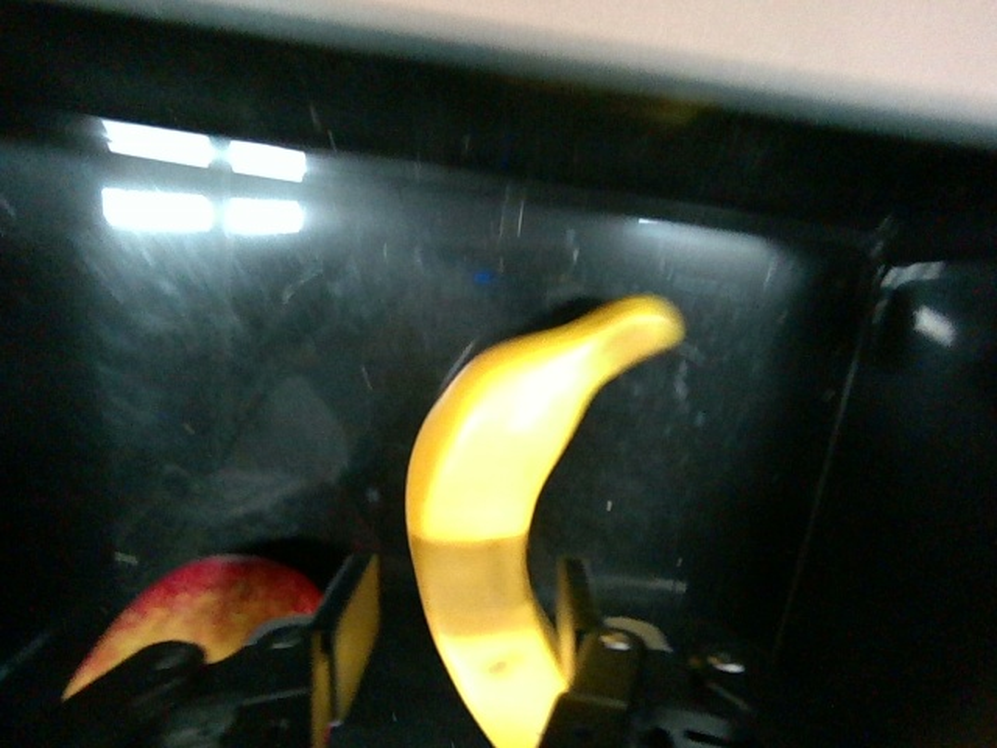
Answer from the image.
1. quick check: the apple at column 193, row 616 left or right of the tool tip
Left
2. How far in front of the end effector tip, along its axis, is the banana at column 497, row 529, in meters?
0.011 metres
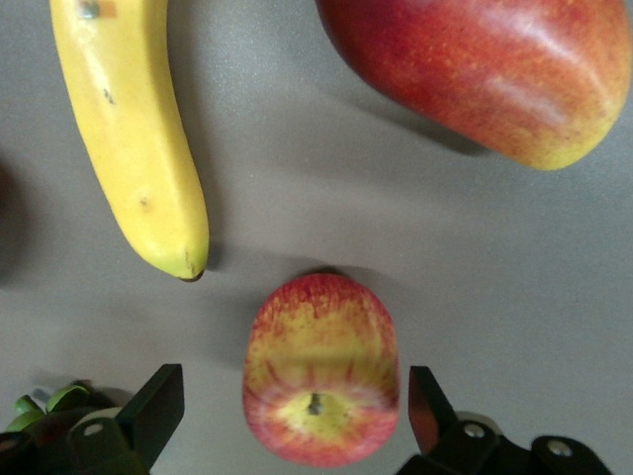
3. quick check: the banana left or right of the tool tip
Left
